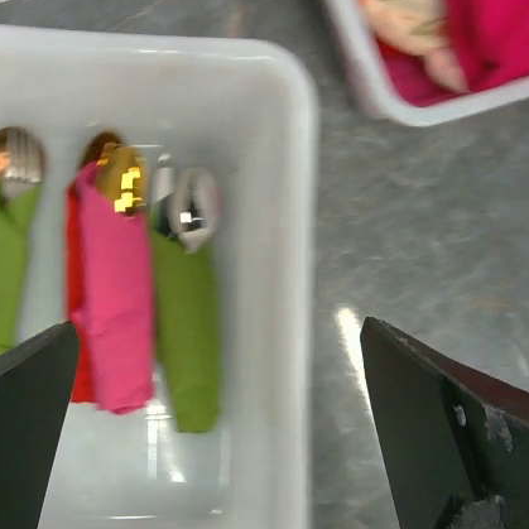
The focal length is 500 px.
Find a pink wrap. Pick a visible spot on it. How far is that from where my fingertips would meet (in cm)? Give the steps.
Where the fingertips would meet: at (218, 331), depth ~ 14.9 cm
Pink wrap: at (118, 270), depth ~ 39.3 cm
Ahead = object depth - fingertip depth = 39.3 - 14.9 = 24.4 cm
Right of the fingertips ~ -8.3 cm
Down from the fingertips ~ -1.7 cm
Distance = sqrt(ahead**2 + right**2 + down**2) = sqrt(24.4**2 + (-8.3)**2 + (-1.7)**2) = 25.8 cm
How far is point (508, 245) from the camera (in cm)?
47.0
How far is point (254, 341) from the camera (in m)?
0.388
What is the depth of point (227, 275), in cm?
42.7
